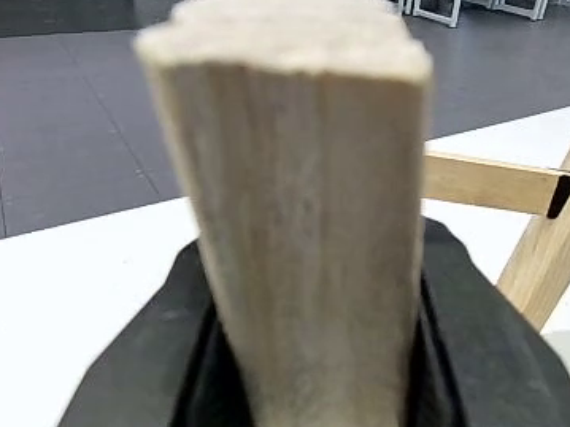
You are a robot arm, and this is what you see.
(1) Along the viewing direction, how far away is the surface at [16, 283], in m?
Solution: Approximately 0.402 m
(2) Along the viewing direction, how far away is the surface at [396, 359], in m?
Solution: Approximately 0.061 m
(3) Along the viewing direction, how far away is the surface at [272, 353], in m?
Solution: Approximately 0.063 m
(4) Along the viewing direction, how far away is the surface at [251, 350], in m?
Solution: Approximately 0.063 m
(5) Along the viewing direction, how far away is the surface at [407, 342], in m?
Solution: Approximately 0.059 m
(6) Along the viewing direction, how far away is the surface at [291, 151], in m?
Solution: Approximately 0.051 m
